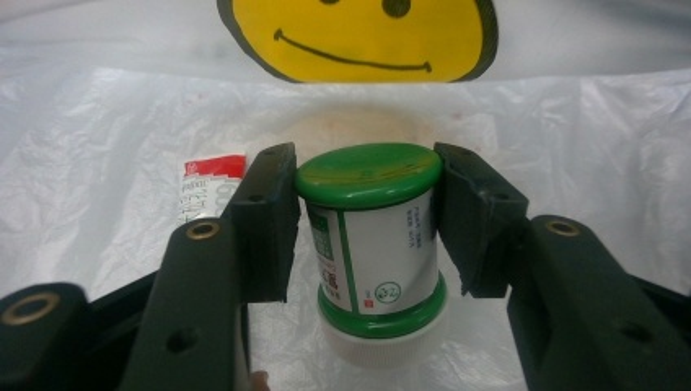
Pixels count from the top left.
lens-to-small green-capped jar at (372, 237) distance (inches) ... 3.4
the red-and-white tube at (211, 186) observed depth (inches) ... 6.4
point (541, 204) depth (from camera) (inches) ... 6.8
